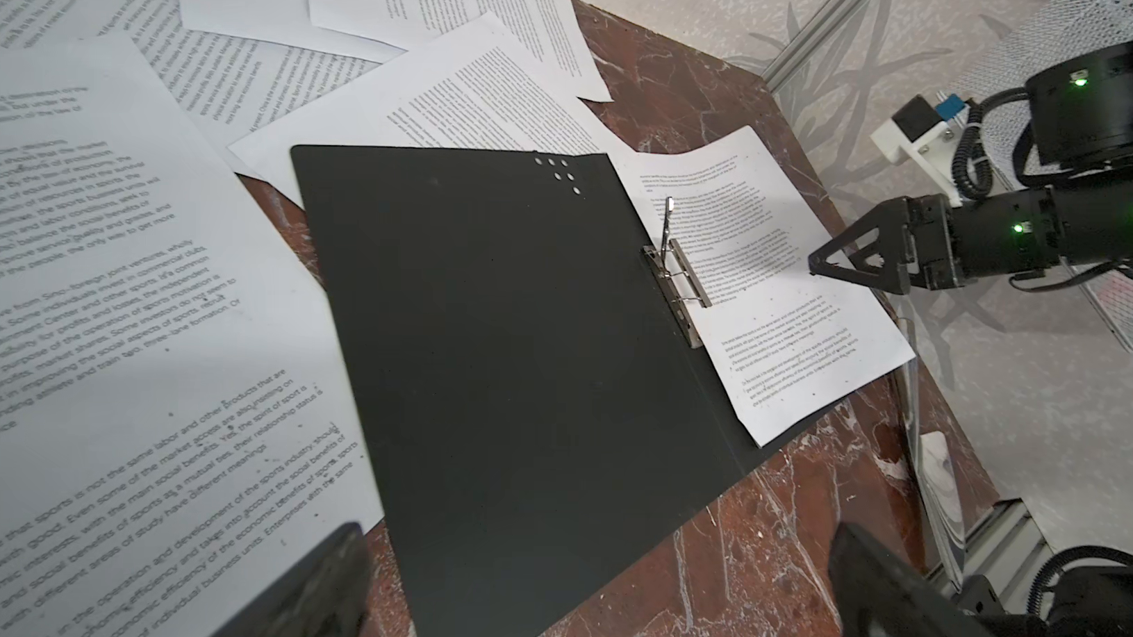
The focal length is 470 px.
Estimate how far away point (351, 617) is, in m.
0.088
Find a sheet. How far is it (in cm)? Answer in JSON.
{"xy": [149, 445], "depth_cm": 20.3}
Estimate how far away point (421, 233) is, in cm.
32.3
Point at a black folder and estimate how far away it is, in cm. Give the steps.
Pixel: (556, 433)
Opposite edges: (302, 145), (629, 564)
Span in pixels = √((629 − 302)² + (564 − 145)²) = 531 px
Real span ≈ 32.8 cm
Distance from the camera = focal length × real span ÷ span in pixels = 470 × 32.8 ÷ 531 = 29.0 cm
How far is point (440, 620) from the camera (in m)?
0.228
